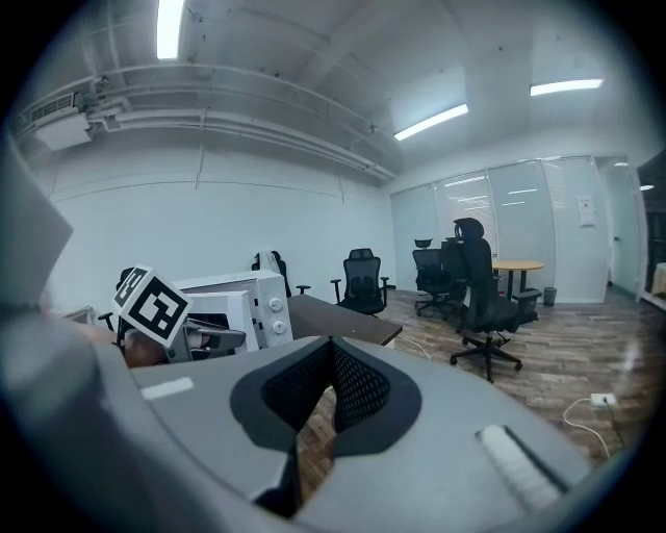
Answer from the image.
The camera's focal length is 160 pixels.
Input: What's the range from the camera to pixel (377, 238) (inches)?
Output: 139.3
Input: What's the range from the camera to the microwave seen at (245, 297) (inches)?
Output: 10.5
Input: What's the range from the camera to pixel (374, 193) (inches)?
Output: 141.1
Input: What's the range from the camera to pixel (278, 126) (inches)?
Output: 61.8
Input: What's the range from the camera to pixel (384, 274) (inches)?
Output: 141.6
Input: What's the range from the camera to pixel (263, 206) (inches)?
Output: 82.1
